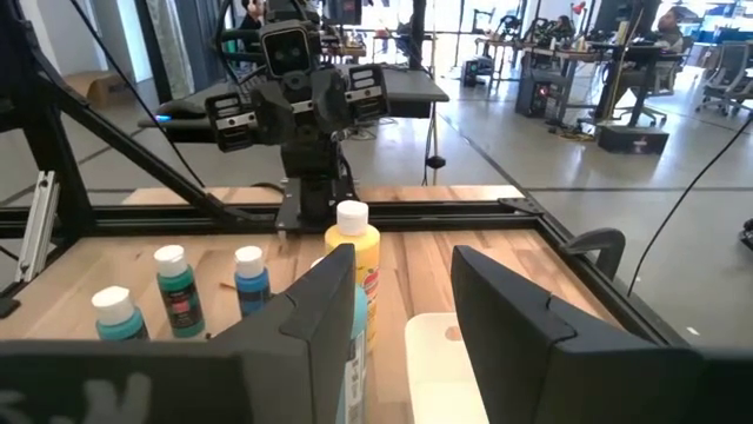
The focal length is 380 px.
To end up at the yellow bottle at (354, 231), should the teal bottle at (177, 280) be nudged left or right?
right

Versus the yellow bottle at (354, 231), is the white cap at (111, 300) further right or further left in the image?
left

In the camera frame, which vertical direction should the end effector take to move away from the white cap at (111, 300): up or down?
up

